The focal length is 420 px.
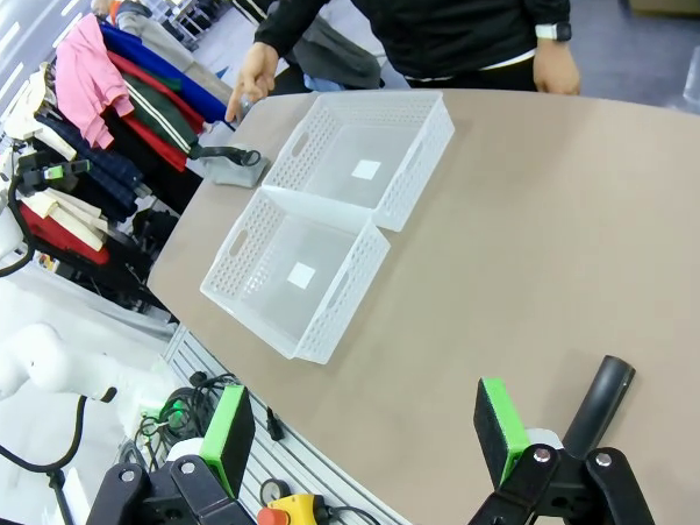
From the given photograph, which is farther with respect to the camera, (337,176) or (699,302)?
(337,176)

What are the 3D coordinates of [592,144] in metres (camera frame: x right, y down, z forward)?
(0.314, -0.155, 0.474)

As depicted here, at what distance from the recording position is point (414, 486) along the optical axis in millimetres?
421

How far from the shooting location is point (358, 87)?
7.154 feet

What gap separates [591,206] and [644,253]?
0.090m

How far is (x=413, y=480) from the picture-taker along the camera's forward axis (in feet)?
1.394

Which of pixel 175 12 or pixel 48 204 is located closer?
pixel 48 204

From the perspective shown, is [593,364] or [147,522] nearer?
[147,522]

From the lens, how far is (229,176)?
37.05 inches

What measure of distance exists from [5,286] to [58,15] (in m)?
5.703

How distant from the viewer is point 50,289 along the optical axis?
5.627 feet

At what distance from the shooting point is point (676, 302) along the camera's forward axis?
339 millimetres

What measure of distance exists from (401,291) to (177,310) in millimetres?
552

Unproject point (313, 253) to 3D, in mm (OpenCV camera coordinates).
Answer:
(-59, -15, 683)

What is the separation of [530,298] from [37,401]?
211.4 cm

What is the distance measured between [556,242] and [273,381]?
439 millimetres

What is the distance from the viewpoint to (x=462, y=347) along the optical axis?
46.8cm

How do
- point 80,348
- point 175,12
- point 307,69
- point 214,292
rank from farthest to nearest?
point 175,12, point 307,69, point 80,348, point 214,292

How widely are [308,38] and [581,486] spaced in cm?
218.8

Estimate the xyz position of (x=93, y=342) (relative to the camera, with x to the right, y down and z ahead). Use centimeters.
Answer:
(-125.0, 38.3, 177.4)

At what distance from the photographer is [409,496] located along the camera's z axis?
417 mm

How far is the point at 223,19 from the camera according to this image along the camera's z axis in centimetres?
590.9

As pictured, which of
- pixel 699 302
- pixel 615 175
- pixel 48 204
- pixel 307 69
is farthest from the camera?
pixel 307 69
